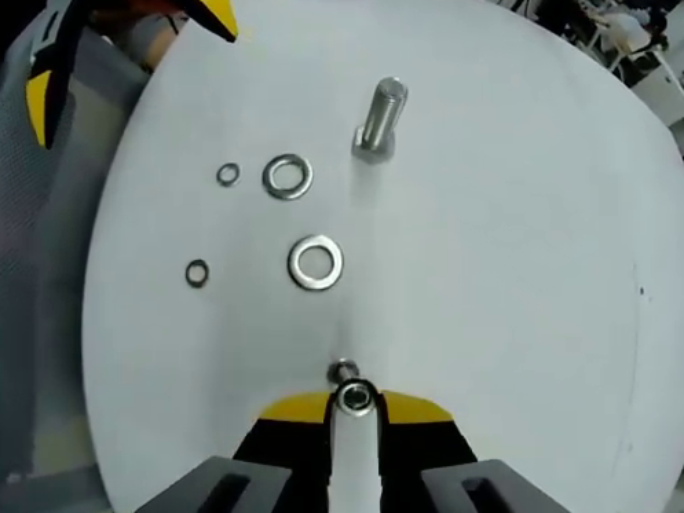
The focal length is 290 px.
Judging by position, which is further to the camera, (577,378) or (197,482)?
(577,378)

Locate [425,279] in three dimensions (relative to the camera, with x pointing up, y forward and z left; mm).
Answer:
(-16, 193, -57)

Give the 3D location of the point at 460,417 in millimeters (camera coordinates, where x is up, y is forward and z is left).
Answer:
(-115, 175, -85)

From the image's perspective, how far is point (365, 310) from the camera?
0.607 feet

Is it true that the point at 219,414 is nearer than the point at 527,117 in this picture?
Yes

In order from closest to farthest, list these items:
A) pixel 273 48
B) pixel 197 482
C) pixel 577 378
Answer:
pixel 197 482
pixel 577 378
pixel 273 48

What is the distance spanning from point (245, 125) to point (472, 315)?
223 mm

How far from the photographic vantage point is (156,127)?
0.200 m

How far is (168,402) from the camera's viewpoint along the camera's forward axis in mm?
159

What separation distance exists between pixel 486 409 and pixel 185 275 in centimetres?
23.7

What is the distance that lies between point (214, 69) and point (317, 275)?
22.2 centimetres

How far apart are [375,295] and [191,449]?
17.2 cm

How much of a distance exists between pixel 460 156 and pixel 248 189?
16.8cm

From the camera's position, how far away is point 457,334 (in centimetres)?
18.7

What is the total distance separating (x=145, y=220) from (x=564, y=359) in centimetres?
36.4

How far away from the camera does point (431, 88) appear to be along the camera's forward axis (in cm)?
23.2

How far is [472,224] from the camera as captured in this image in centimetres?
20.5

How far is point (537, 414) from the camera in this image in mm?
179

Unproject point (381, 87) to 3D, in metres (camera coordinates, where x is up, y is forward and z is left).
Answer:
(0.096, 0.146, -0.022)

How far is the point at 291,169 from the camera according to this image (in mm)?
200

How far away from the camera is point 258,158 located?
200mm

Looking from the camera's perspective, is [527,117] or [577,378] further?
[527,117]

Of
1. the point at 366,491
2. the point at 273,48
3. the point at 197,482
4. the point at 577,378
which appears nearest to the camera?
the point at 197,482
